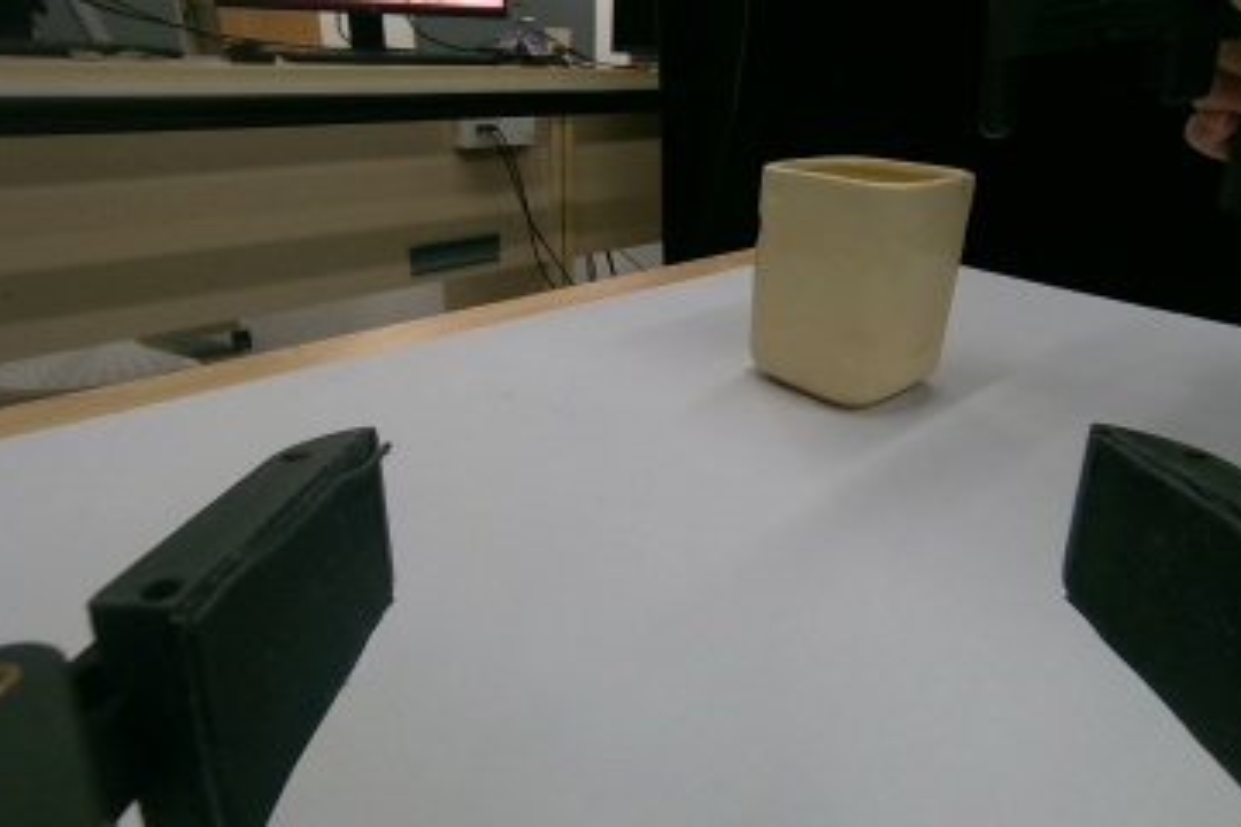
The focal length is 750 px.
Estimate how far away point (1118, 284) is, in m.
0.895
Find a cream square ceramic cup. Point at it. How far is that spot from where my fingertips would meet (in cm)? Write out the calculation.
Where the fingertips would meet: at (713, 456), depth ≈ 11.2 cm
Cream square ceramic cup: at (860, 273), depth ≈ 33.0 cm
Ahead = object depth − fingertip depth = 33.0 − 11.2 = 21.8 cm
Right of the fingertips ≈ 8.6 cm
Down from the fingertips ≈ -6.8 cm
Straight-line distance = √(ahead² + right² + down²) = √(21.8² + 8.6² + (-6.8)²) = 24.4 cm
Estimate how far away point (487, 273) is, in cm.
167.5
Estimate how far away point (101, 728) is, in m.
0.055
